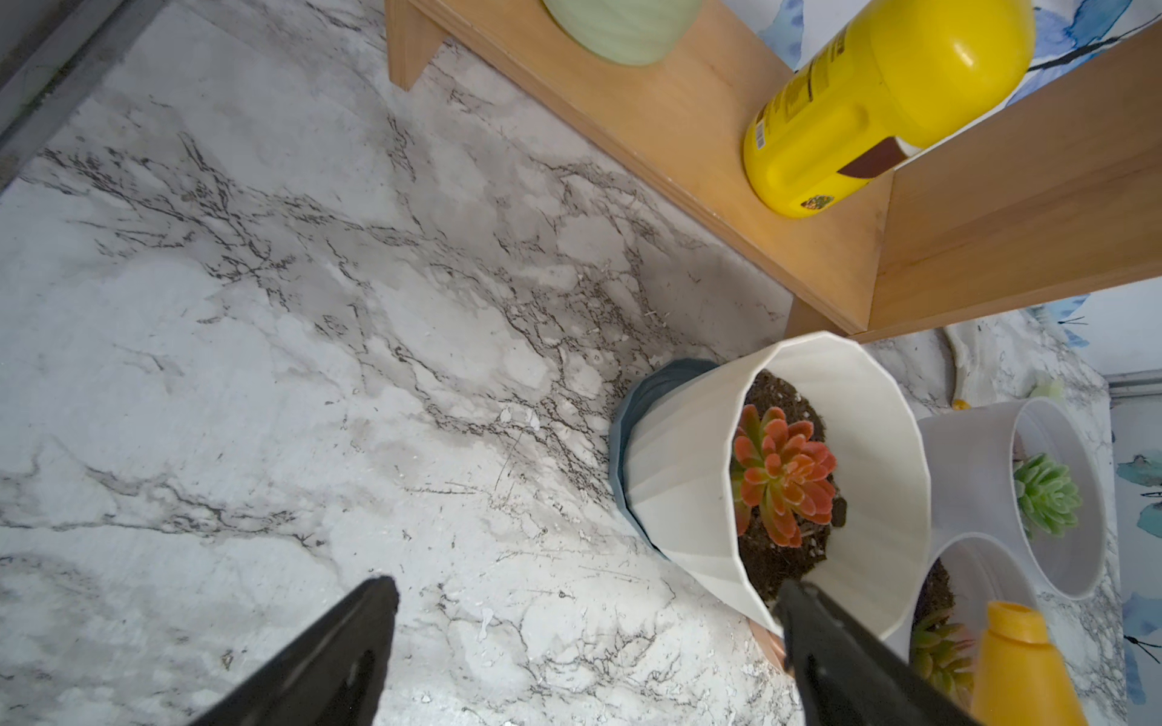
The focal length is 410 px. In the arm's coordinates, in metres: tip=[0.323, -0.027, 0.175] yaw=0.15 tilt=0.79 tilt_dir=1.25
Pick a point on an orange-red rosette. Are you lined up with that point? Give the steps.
Orange-red rosette: at (781, 471)
Spot straight below the gripper: (472, 519)
Offset right in the picture ≈ 0.129 m
Offset up in the picture ≈ 0.025 m
Picture right, in the arm's axes = (cos(yaw), sin(yaw)) = (cos(0.15), sin(0.15)) = (0.989, 0.149)
Picture up, in the arm's axes = (-sin(yaw), cos(yaw)) = (-0.149, 0.989)
Move = offset right * picture right + offset up * picture up = 0.129 * (0.989, 0.149) + 0.025 * (-0.149, 0.989) = (0.124, 0.044) m
Target = tip + move = (0.323, -0.027) + (0.124, 0.044) = (0.447, 0.017) m
Distance to move = sqrt(0.124^2 + 0.044^2) = 0.132 m
Lined up (within 0.02 m)? 0.132 >= 0.02, so no
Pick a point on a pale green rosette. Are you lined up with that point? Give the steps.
Pale green rosette: at (1045, 489)
Spot straight below the gripper: (472, 519)
Offset right in the picture ≈ 0.381 m
Offset up in the picture ≈ 0.011 m
Picture right, in the arm's axes = (cos(yaw), sin(yaw)) = (cos(0.15), sin(0.15)) = (0.989, 0.149)
Picture up, in the arm's axes = (-sin(yaw), cos(yaw)) = (-0.149, 0.989)
Move = offset right * picture right + offset up * picture up = 0.381 * (0.989, 0.149) + 0.011 * (-0.149, 0.989) = (0.375, 0.068) m
Target = tip + move = (0.323, -0.027) + (0.375, 0.068) = (0.698, 0.041) m
Distance to move = sqrt(0.375^2 + 0.068^2) = 0.381 m
Lined up (within 0.02 m)? 0.381 >= 0.02, so no
